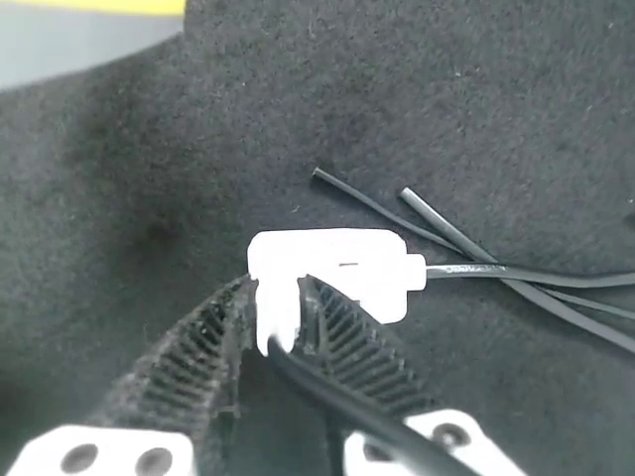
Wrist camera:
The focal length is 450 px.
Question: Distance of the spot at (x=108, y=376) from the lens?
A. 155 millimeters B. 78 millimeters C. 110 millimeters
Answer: A

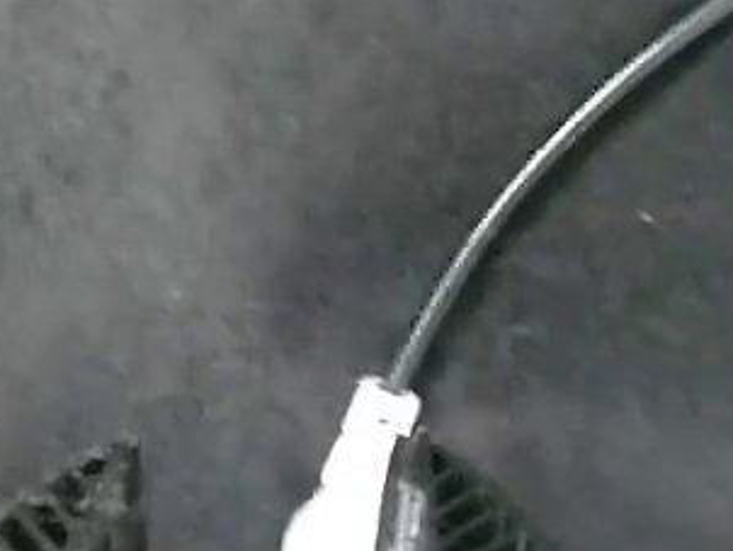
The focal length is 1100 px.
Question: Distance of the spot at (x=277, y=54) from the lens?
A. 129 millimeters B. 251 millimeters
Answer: A

